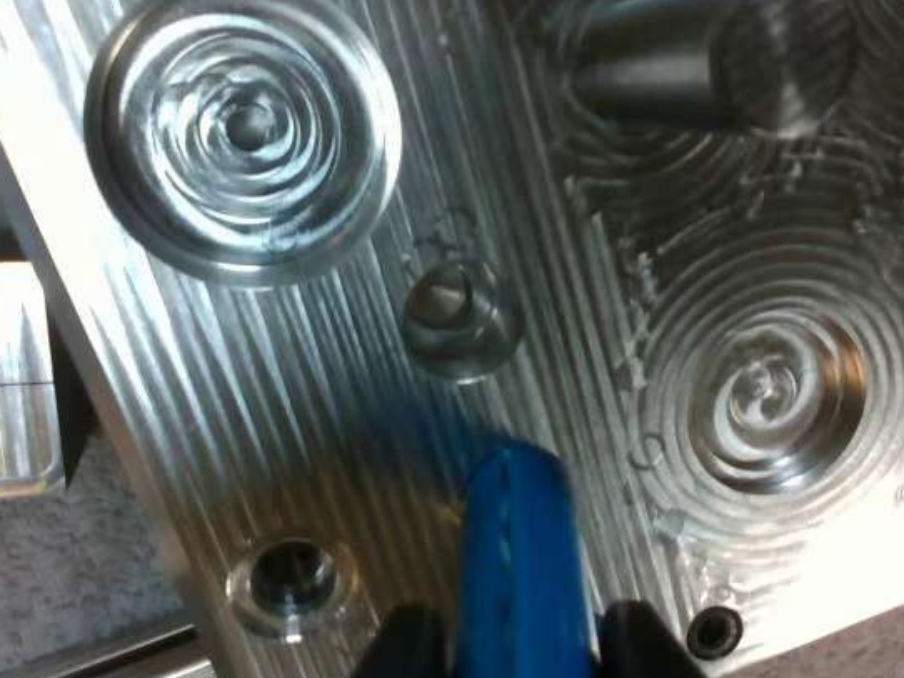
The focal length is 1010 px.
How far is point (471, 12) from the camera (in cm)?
13.8
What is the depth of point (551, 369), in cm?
15.5
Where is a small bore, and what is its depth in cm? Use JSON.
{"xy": [714, 635], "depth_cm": 17.7}
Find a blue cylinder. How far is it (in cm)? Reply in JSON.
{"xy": [526, 660], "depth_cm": 10.2}
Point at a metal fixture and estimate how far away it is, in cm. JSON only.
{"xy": [721, 286], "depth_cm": 15.8}
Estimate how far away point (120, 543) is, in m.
0.208
